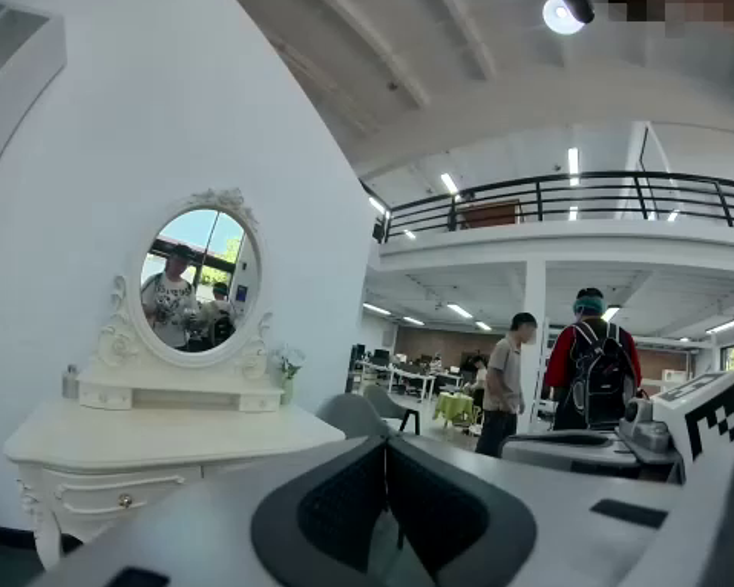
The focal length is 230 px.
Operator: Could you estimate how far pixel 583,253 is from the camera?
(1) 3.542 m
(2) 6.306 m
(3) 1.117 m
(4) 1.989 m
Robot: (4)
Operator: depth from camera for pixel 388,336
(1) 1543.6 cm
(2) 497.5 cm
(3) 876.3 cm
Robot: (2)
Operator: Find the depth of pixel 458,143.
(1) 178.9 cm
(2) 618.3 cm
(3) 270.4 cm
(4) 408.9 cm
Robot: (4)
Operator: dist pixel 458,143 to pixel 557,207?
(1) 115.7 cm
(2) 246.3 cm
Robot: (2)
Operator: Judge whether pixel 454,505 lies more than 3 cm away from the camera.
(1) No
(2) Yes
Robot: (2)
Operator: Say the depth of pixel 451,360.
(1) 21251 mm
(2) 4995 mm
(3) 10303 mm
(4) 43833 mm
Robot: (2)
